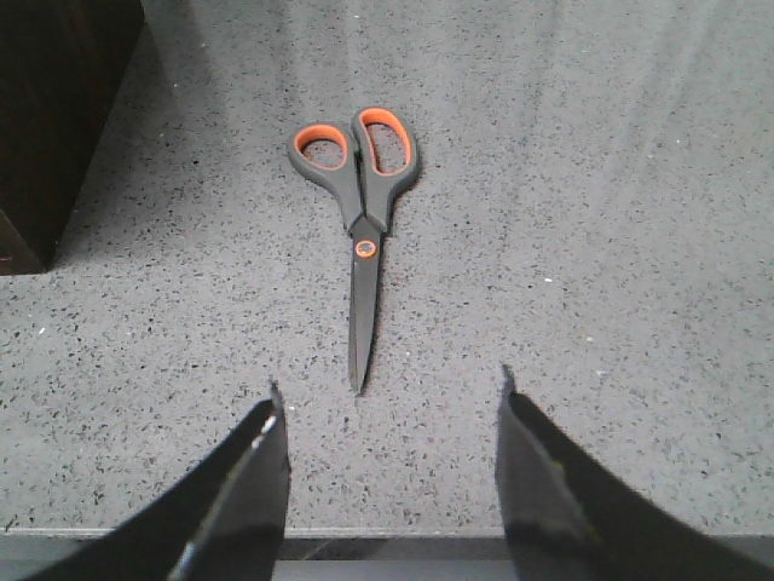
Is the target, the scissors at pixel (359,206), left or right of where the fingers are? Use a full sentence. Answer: In the photo, the scissors at pixel (359,206) are found to the left of the gripper.
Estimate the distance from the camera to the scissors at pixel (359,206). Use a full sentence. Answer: From the viewpoint of this photo, the scissors at pixel (359,206) are 32.7 centimeters away.
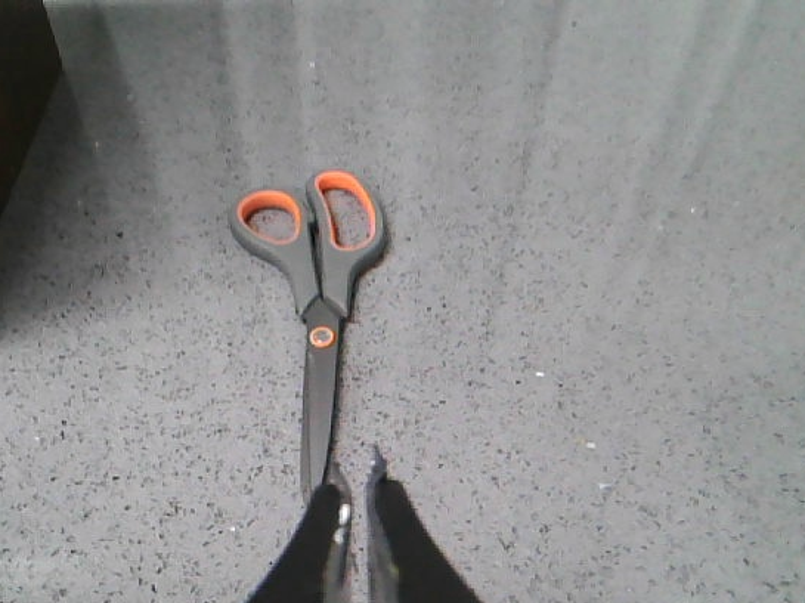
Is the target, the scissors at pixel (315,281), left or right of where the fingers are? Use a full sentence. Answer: In the photo, the scissors at pixel (315,281) are found to the left of the gripper.
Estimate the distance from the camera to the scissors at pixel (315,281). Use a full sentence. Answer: From the viewpoint of this photo, the scissors at pixel (315,281) are 33.8 centimeters away.
